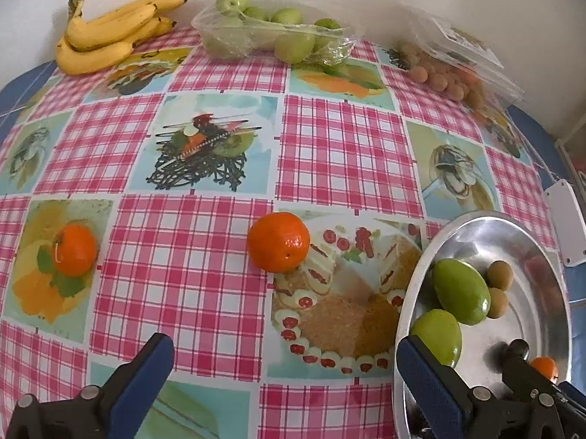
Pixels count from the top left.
If the robot pushed the small brown fruit near (500, 275) sideways toward the orange near (279, 239), would it push to the left or right, as seen by the camera?

left

If I drag the small brown fruit near (500, 275) straight toward the orange near (279, 239), which way does it move in the image, right or left?

left

If the steel bowl near (480, 238) were pushed to the right in the image, would it end up nearer the photo's centre?

no

